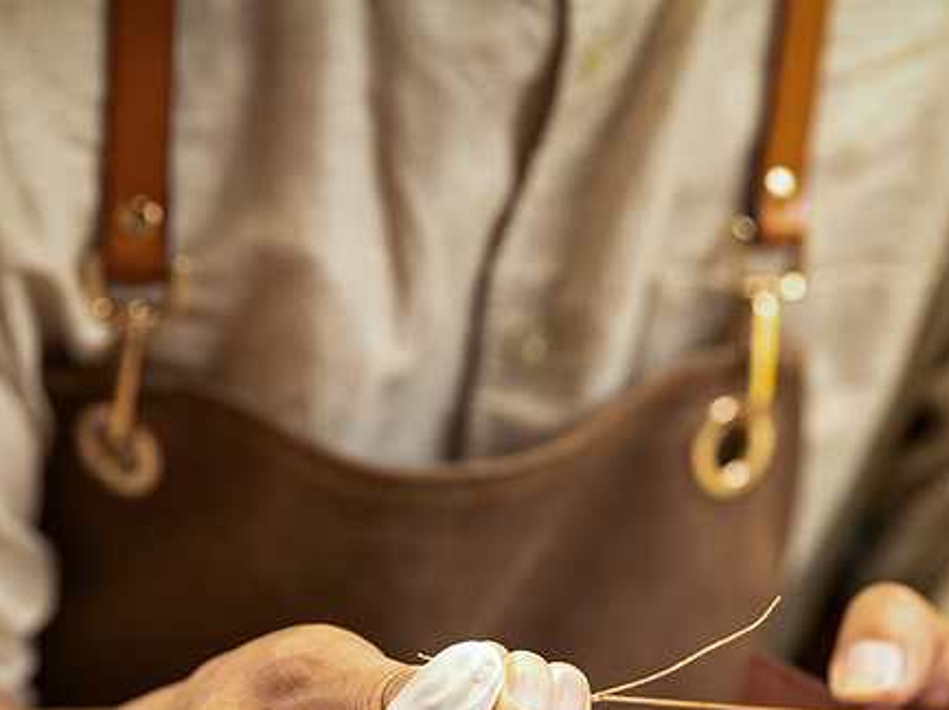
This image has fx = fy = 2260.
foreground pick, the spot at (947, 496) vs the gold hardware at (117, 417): gold hardware at (117, 417)
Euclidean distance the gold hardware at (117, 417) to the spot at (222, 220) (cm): 5.8
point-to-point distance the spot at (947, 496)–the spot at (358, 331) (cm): 21.2
